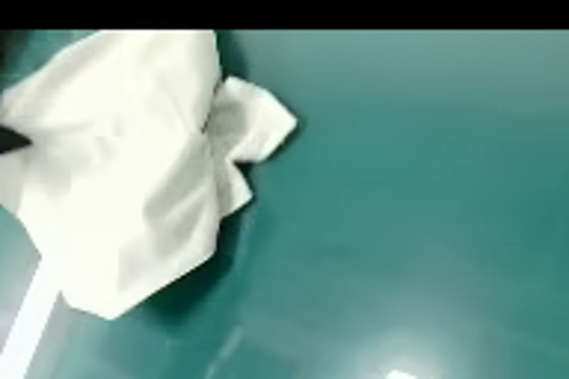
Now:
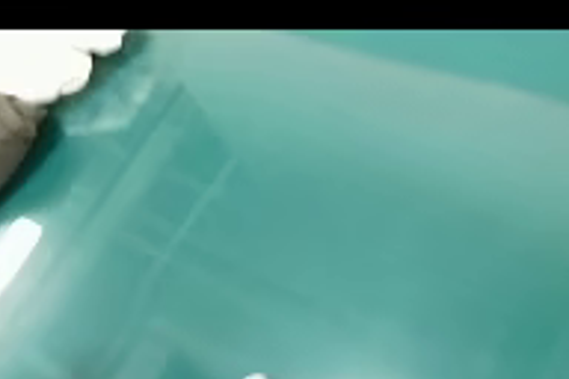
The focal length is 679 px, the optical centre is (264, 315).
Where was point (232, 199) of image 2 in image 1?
hidden
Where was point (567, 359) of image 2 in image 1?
[565, 276]
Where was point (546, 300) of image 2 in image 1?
[530, 209]
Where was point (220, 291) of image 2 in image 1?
hidden
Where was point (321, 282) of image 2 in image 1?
[272, 242]
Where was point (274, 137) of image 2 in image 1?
hidden
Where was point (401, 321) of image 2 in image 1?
[366, 268]
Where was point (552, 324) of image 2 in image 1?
[541, 237]
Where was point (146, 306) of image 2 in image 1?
hidden
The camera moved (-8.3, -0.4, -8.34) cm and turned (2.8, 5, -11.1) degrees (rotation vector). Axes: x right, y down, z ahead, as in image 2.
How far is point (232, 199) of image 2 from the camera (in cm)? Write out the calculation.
In image 1: hidden, so can't triangulate
Estimated depth ~ 69.1 cm
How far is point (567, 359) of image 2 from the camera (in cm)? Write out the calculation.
In image 1: (565, 276)
Lens distortion: small
Corrected for the turn = (565, 276) rotated by (-2.8, -5, 11.1) degrees = (496, 361)
Shift in x = 496 - 567 = -71 px
Pixels from centre = 496 - 264 = 232 px
Depth = (focal length * move right - pixels from centre * move ahead) / shift = (679 * (-8.3) - 232 * (-8.34)) / (-71) = (-5635.7 - (-1934.88)) / (-71) = -3700.82 / (-71) = 52.1 cm
